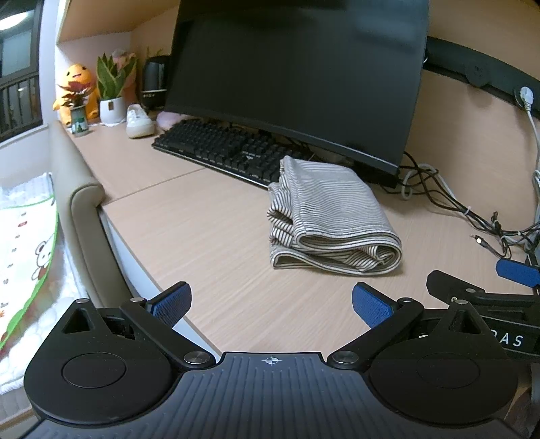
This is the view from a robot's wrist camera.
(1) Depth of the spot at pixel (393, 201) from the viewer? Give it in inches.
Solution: Around 19.2 inches.
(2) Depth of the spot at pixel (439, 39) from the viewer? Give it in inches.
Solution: Around 13.5 inches.
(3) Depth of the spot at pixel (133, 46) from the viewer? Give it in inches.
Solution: Around 45.3 inches.
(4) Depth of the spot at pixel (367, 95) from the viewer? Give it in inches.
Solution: Around 14.1 inches.
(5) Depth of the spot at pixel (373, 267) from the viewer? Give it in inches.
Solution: Around 12.0 inches.
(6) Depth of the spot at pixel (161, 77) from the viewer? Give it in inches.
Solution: Around 32.7 inches.
